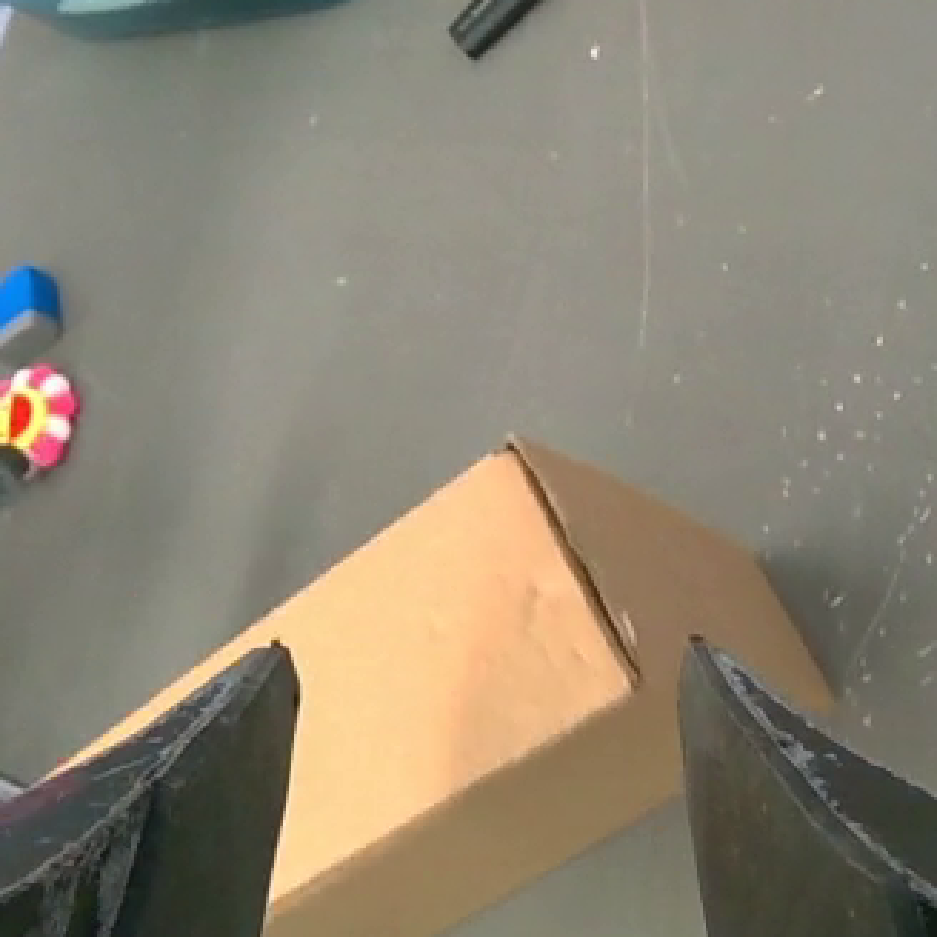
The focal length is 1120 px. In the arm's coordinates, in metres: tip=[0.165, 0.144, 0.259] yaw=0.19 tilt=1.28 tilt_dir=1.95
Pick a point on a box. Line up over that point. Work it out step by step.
Box: at (487, 655)
Going straight down, the gripper lands at: (914, 815)
Error right in the picture ≈ -0.044 m
Error up in the picture ≈ 0.021 m
Picture right, in the arm's axes = (cos(yaw), sin(yaw)) = (cos(0.19), sin(0.19)) = (0.982, 0.189)
Picture up, in the arm's axes = (-sin(yaw), cos(yaw)) = (-0.189, 0.982)
Move = error right * picture right + error up * picture up = -0.044 * (0.982, 0.189) + 0.021 * (-0.189, 0.982) = (-0.047, 0.012) m
Goal = tip + move = (0.165, 0.144) + (-0.047, 0.012) = (0.118, 0.156) m
Distance to move = sqrt((-0.047)^2 + 0.012^2) = 0.049 m
Lined up before the move (within 0.02 m)? 0.049 >= 0.02, so no
